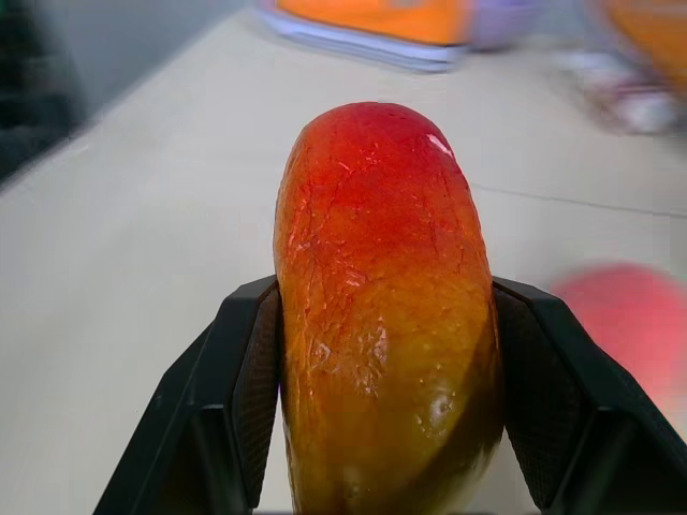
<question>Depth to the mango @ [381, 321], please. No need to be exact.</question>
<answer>3 inches.</answer>
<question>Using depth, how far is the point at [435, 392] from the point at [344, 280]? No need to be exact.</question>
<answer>1 inch.</answer>
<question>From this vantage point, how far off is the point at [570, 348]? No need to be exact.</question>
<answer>3 inches.</answer>
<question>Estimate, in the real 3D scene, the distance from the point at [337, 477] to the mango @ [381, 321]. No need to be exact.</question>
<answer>1 inch.</answer>
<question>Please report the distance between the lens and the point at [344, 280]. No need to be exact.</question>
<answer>3 inches.</answer>
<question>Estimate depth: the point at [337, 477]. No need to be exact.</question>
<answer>3 inches.</answer>
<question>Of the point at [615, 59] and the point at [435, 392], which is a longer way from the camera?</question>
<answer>The point at [615, 59].</answer>
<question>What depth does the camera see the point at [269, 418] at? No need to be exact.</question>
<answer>3 inches.</answer>
